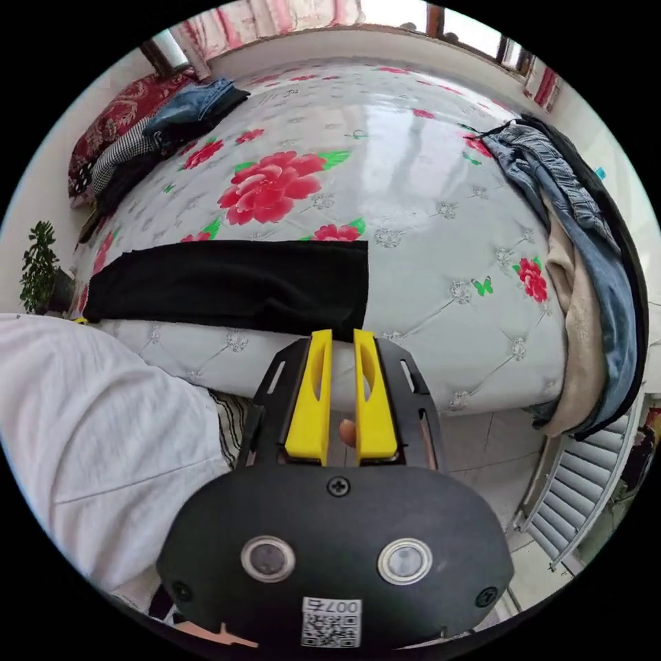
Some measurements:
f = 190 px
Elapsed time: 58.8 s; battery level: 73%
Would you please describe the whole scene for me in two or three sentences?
A fisheye view shows a gripper in front of a bed-like surface in a bright room, with clothing placed on it and a window with curtains behind. Folded garments are piled at the left and more clothes hang over the right edge. A potted plant stands at the far left, and someone in white clothing is partly visible at the lower left.
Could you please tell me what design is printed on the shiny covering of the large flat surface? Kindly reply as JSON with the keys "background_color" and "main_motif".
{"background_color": "white", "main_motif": "red flowers with green leaves"}
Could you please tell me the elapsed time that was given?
58.8 s
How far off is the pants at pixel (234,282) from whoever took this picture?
37.1cm
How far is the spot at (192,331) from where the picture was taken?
37.2cm
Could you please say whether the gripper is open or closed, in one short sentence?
The gripper is slightly open, with a narrow gap between its jaws.
